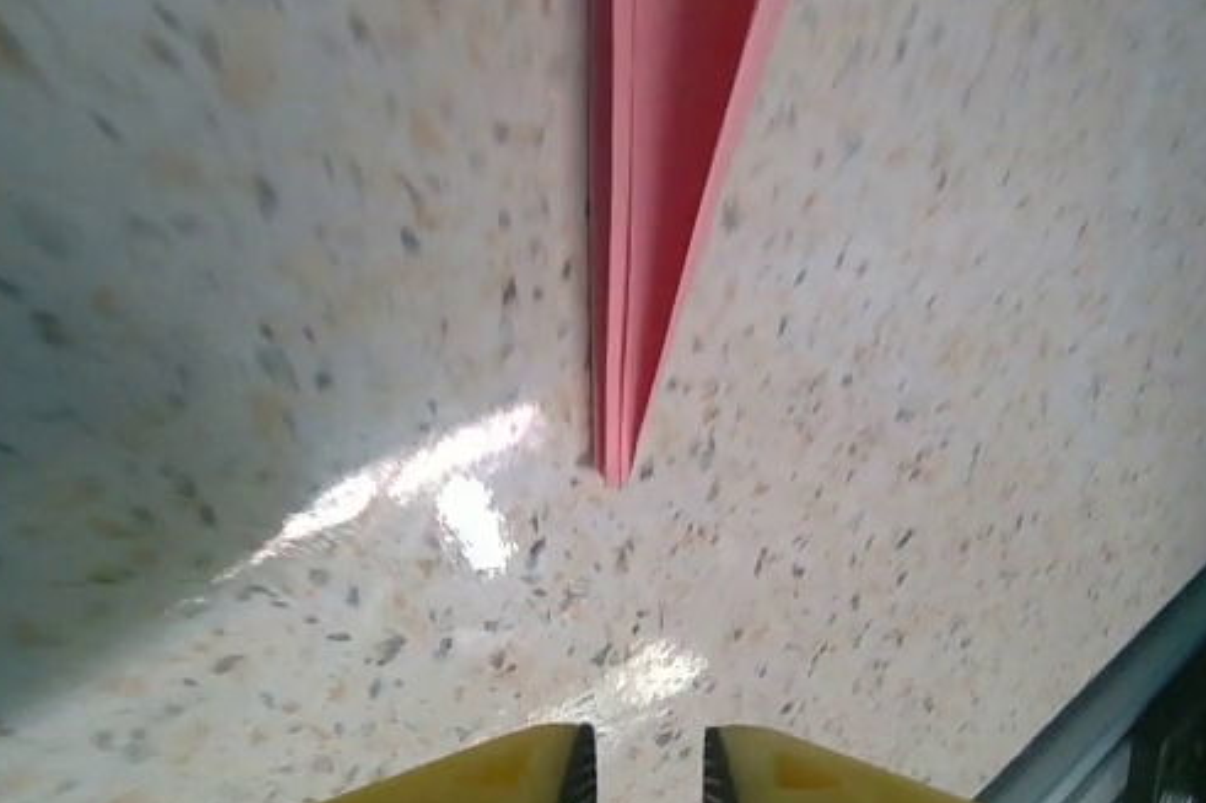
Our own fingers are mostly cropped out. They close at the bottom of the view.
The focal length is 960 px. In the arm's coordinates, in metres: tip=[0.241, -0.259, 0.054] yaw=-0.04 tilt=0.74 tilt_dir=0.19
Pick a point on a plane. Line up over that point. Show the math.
Plane: at (674, 79)
Going straight down, the gripper lands at: (423, 601)
Offset right in the picture ≈ 0.041 m
Offset up in the picture ≈ 0.065 m
Picture right, in the arm's axes = (cos(yaw), sin(yaw)) = (cos(-0.04), sin(-0.04)) = (0.999, -0.040)
Picture up, in the arm's axes = (-sin(yaw), cos(yaw)) = (0.040, 0.999)
Move = offset right * picture right + offset up * picture up = 0.041 * (0.999, -0.040) + 0.065 * (0.040, 0.999) = (0.044, 0.063) m
Target = tip + move = (0.241, -0.259) + (0.044, 0.063) = (0.285, -0.196) m
Distance to move = sqrt(0.044^2 + 0.063^2) = 0.077 m
Lined up before the move (within 0.02 m)? 0.077 >= 0.02, so no
